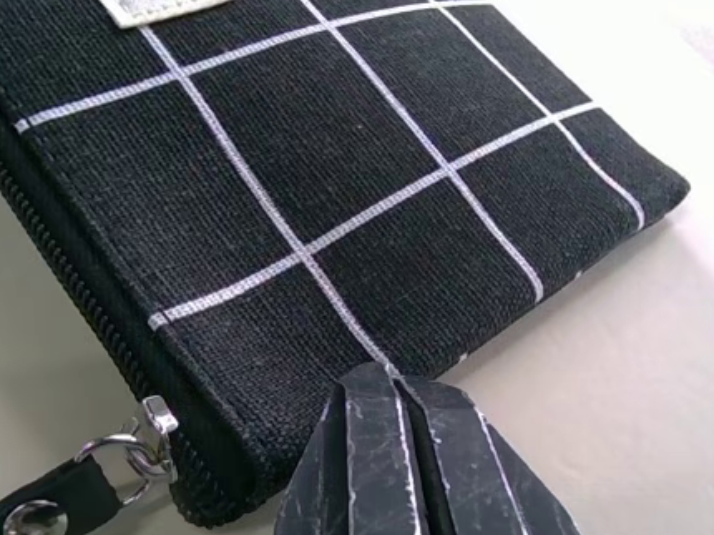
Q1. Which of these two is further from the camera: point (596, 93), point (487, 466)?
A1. Point (596, 93), I'd say.

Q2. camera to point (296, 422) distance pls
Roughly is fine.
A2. The camera is 9 centimeters from point (296, 422).

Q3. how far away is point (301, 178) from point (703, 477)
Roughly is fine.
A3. Close to 10 centimeters.

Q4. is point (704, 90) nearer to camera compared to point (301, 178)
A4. no

